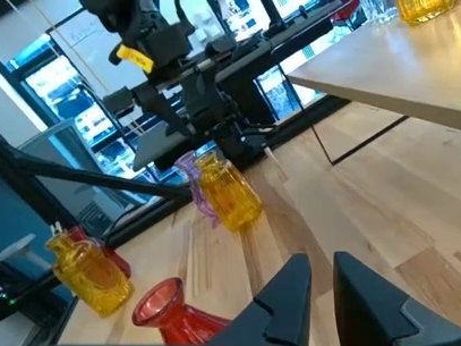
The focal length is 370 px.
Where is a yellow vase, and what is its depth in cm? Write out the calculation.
Location: (83, 268)
Edge pixels: (53, 237), (120, 304)
Span in pixels = sqrt((120 - 53)^2 + (304 - 237)^2) = 95 px
Physical span ≈ 13.1 cm
Depth = focal length * physical span / span in pixels = 370 * 13.1 / 95 = 51.0 cm
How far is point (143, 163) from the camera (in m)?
1.059
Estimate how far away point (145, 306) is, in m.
0.266
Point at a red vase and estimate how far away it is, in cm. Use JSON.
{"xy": [189, 327], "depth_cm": 26.7}
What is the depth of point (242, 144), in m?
0.744
